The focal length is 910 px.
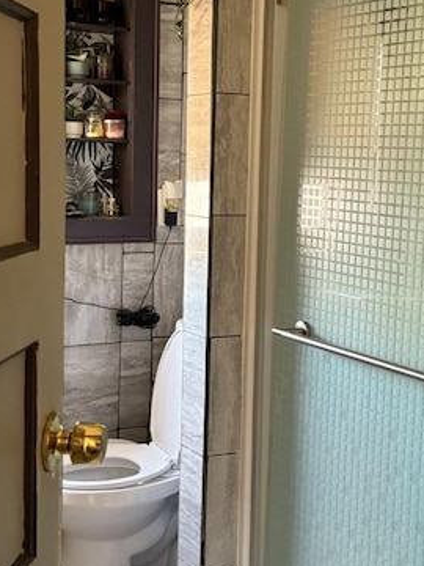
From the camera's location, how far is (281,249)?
2280 mm

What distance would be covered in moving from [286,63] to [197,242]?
0.50 metres

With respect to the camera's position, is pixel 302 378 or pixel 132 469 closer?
pixel 302 378

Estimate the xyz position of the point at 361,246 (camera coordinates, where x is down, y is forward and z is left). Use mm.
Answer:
(-84, 2029, -339)

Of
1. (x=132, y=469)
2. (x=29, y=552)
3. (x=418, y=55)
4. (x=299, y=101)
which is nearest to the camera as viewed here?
(x=29, y=552)

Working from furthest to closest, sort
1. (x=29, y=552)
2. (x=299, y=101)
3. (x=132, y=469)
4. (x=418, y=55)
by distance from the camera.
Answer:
(x=132, y=469)
(x=299, y=101)
(x=418, y=55)
(x=29, y=552)

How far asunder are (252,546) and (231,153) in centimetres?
103

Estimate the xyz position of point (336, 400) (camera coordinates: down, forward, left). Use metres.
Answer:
(0.28, 2.13, -0.29)

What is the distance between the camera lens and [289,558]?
7.58 ft

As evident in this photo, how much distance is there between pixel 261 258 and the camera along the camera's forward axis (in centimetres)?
230

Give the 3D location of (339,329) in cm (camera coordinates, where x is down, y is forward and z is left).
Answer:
(11, 211, -30)

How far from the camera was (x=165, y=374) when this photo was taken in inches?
113

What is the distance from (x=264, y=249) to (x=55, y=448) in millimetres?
1357

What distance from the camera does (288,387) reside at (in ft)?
7.50

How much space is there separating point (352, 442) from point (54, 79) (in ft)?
4.43

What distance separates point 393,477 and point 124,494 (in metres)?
0.89

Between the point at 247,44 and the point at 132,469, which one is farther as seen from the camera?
the point at 132,469

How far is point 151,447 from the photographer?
9.44ft

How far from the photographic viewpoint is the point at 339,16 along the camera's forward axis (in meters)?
2.08

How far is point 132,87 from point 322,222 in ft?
3.41

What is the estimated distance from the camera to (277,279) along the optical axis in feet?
7.56

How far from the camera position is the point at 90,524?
101 inches

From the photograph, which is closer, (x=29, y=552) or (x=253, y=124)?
(x=29, y=552)
